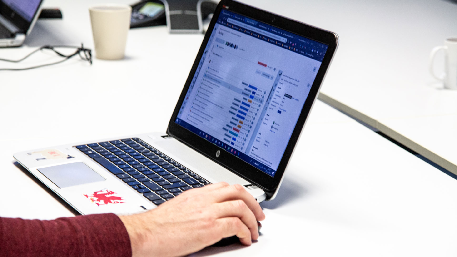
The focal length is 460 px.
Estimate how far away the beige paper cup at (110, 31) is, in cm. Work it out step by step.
Endpoints: (110, 4), (110, 59)
True size ≈ 18.0 cm
Size in pixels = 59 − 4 = 55 px
Distance = focal length × true size ÷ size in pixels = 460 × 18.0 ÷ 55 = 150.5 cm
